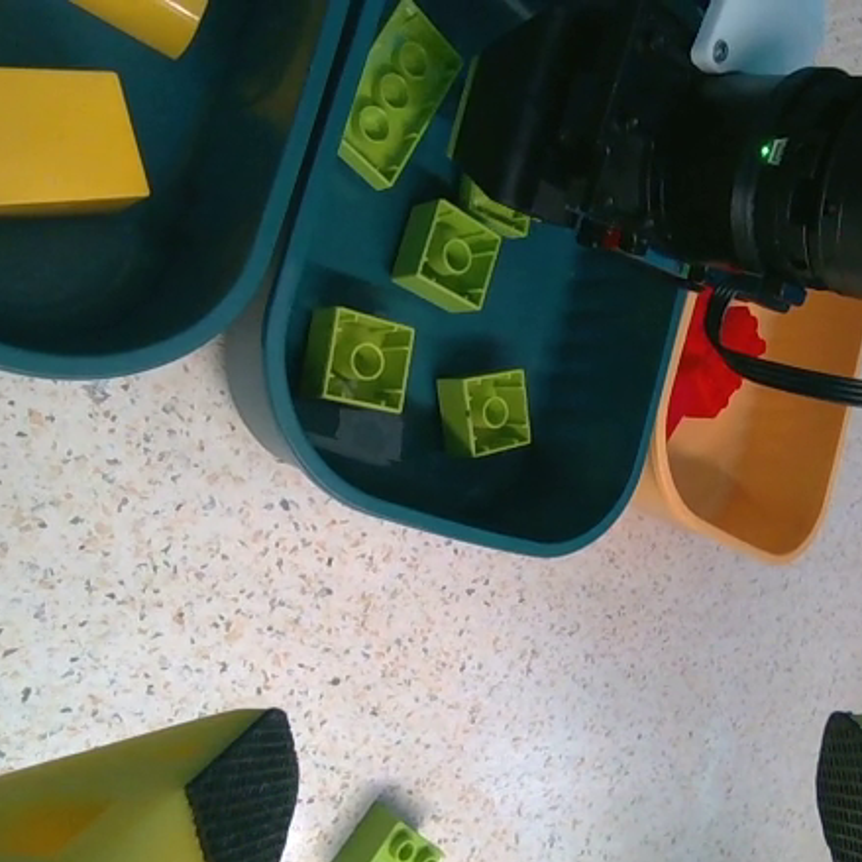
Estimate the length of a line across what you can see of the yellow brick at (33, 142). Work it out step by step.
Actual size ≈ 3.5 cm
Endpoints: (33, 69), (33, 215)
Size in pixels = 215 − 69 = 146 px
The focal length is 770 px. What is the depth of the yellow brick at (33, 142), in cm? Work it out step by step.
Depth = focal length × actual size ÷ size in pixels = 770 × 3.5 ÷ 146 = 18.5 cm
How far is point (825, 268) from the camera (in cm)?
19.8
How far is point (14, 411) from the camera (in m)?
0.22
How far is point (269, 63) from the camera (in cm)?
22.2
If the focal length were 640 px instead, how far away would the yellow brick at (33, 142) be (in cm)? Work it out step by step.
Depth = focal length × actual size ÷ size in pixels = 640 × 3.5 ÷ 146 = 15.3 cm
